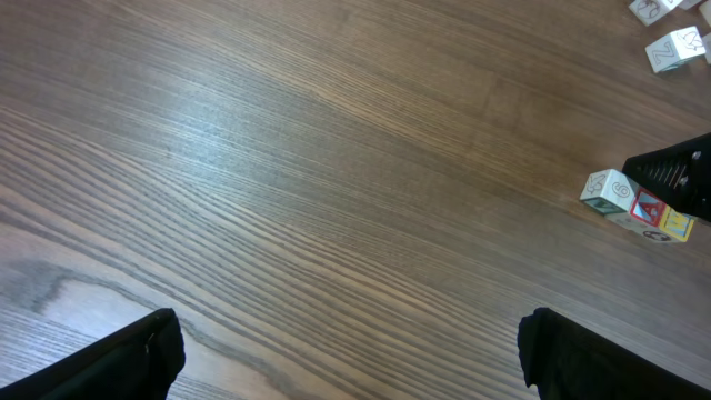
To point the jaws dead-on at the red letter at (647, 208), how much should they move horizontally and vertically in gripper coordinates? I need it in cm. 26.7cm to the right / 7.8cm down
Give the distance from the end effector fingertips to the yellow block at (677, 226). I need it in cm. approx. 37.6cm
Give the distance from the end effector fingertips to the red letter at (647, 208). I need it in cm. approx. 35.5cm
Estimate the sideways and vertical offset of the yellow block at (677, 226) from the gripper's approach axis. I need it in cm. 29.5cm to the right / 9.3cm down
